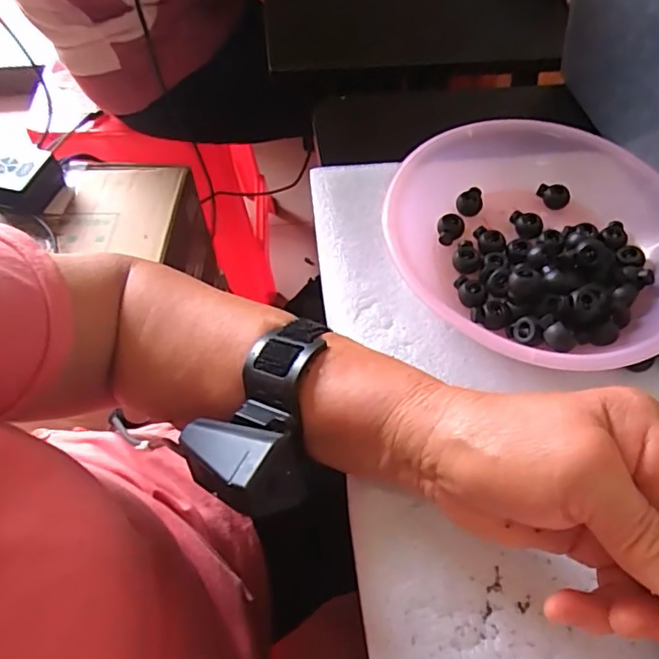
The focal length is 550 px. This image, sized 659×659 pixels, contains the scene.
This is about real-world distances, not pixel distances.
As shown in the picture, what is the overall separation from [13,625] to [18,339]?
120mm

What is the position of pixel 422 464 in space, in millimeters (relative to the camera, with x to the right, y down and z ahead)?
(40, 57, 234)

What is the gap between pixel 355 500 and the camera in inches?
11.34

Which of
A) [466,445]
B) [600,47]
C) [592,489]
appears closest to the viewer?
[592,489]

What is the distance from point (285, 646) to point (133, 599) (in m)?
0.57

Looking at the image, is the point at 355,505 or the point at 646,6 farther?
the point at 646,6

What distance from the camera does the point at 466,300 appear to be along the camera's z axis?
0.33 metres

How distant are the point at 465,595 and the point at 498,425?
0.10 meters

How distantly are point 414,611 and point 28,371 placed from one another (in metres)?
0.21

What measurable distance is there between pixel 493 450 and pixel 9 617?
0.588 ft

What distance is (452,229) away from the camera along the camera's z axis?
1.181ft

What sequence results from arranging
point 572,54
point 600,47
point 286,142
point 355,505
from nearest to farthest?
point 355,505 → point 600,47 → point 572,54 → point 286,142

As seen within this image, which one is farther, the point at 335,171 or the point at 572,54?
the point at 572,54

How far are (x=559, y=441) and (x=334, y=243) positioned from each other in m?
0.21

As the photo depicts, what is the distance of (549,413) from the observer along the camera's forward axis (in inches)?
8.10

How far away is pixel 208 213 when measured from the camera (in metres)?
0.97

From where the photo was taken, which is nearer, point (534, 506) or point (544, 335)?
point (534, 506)

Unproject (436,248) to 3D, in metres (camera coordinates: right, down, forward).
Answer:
(0.071, -0.054, 0.360)

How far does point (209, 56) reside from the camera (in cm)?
76.9

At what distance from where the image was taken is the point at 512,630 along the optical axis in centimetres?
25.4

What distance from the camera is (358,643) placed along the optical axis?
73.7 cm

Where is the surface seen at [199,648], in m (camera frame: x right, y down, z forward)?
(-0.068, 0.168, 0.303)

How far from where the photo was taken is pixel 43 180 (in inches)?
30.59
